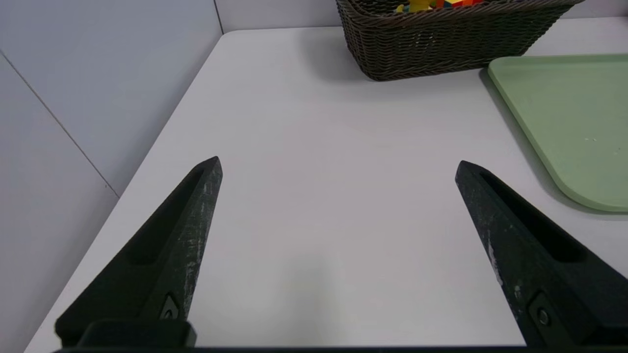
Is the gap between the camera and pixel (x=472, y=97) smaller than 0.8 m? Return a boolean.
True

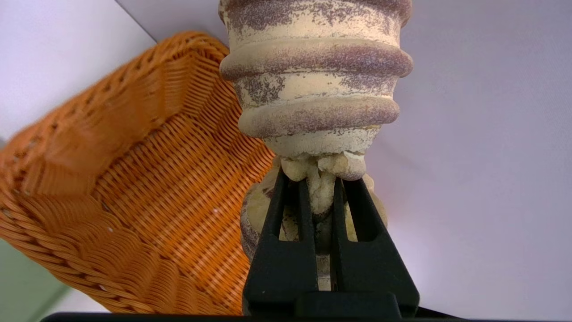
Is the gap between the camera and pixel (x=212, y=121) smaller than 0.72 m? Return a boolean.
True

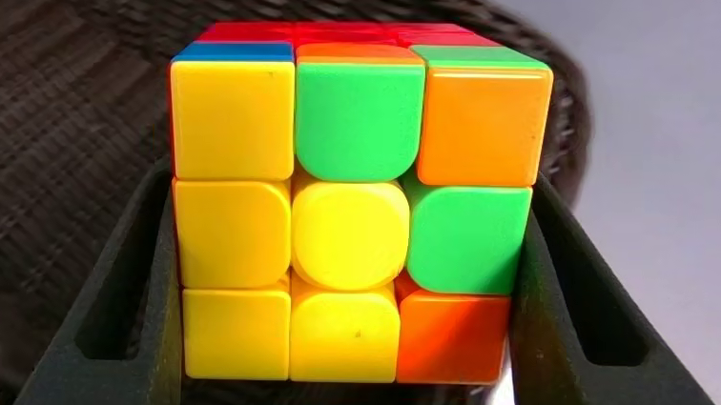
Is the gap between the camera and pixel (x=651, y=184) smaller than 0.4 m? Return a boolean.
True

